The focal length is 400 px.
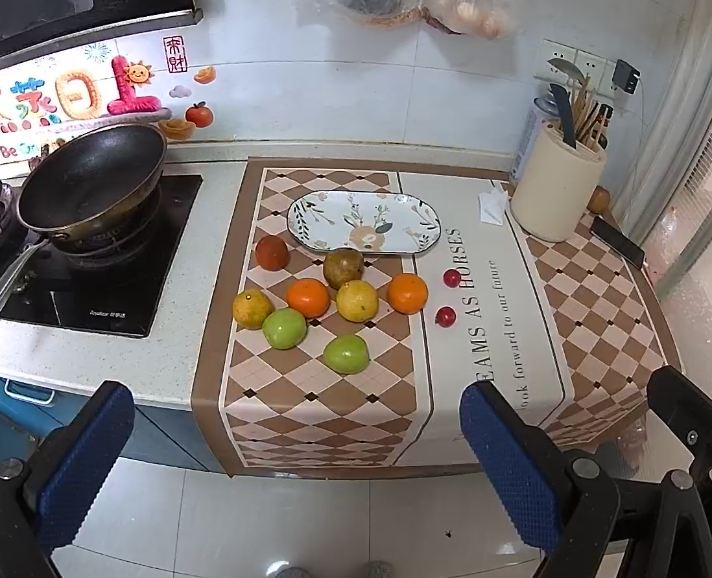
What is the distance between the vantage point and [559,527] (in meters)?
0.065

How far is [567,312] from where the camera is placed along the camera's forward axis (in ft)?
2.148

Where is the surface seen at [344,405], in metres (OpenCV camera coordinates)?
(-0.012, 0.158, 0.523)

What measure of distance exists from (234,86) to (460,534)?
1.393m

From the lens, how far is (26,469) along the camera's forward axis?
5.9 cm

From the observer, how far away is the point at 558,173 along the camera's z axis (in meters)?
0.649

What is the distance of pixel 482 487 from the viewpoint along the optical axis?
1.186 metres

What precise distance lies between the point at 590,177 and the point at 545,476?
0.726m

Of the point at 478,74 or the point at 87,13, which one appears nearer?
the point at 87,13

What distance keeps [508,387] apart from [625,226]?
2.113ft

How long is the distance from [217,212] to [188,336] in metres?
0.277

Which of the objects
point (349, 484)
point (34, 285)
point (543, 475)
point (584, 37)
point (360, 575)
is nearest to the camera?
point (543, 475)

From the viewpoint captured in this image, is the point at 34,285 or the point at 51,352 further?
the point at 34,285

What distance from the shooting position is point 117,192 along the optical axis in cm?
66.6

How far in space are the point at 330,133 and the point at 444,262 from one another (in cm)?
37.6

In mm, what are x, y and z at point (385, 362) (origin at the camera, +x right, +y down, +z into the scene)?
(44, 106, 570)

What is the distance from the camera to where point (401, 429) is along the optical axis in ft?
1.849

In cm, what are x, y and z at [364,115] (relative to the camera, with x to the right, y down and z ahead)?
(2.5, -36.3, 78.3)

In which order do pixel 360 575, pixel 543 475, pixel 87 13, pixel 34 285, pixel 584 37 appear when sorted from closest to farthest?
pixel 543 475 < pixel 87 13 < pixel 34 285 < pixel 584 37 < pixel 360 575

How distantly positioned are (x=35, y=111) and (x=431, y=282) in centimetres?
97.0

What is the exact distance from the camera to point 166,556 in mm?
928

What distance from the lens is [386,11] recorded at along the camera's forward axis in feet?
1.714

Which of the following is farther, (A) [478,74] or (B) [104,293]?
(A) [478,74]
